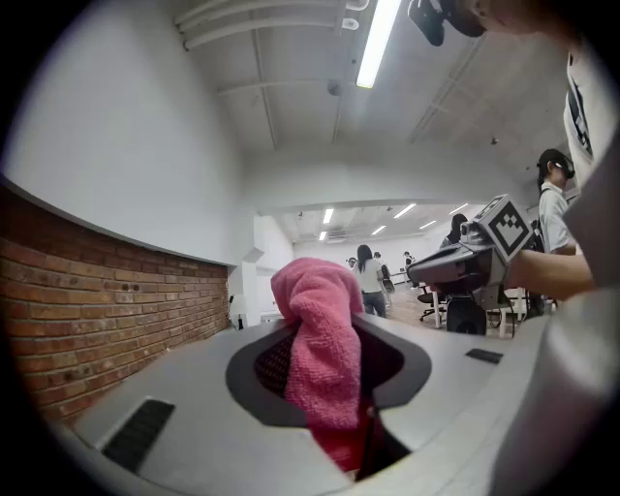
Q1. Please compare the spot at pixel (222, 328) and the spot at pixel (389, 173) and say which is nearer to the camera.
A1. the spot at pixel (222, 328)

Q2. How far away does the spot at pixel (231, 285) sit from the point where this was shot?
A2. ~1.5 metres

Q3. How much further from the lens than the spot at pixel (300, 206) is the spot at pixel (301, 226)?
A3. ~2.8 metres

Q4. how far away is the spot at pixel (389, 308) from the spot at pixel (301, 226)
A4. ~3.6 metres

